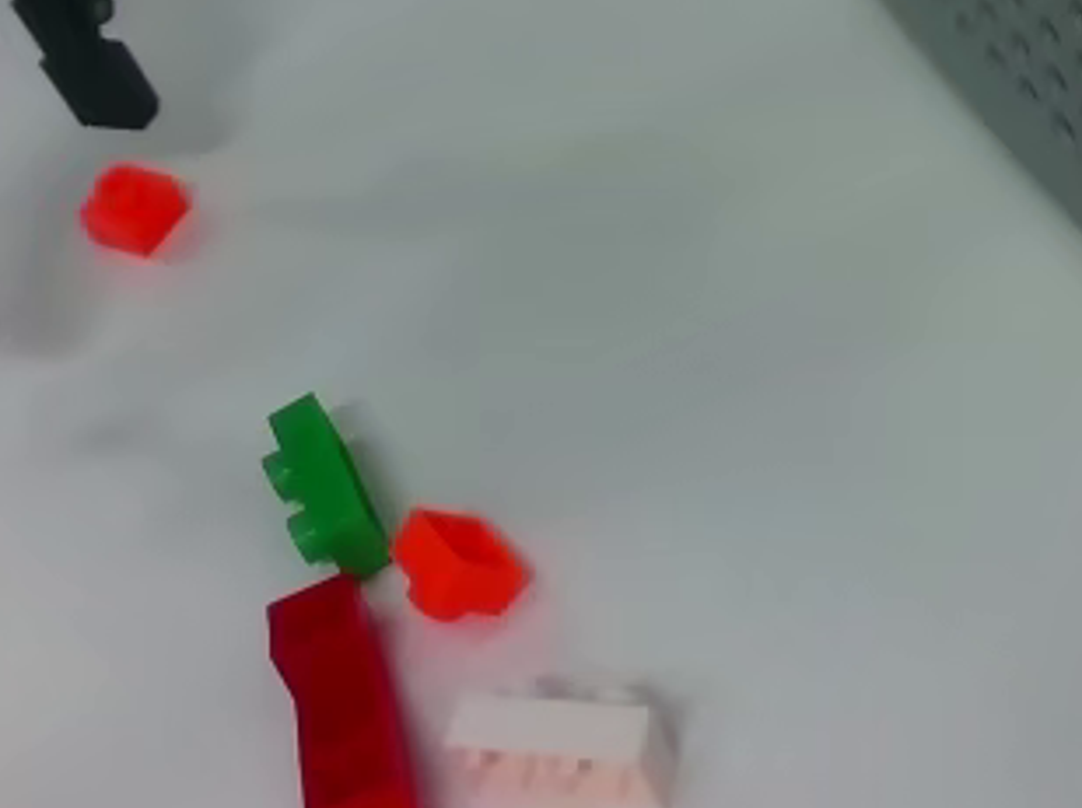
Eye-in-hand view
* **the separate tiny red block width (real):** 1.9 cm
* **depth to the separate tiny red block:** 42.4 cm
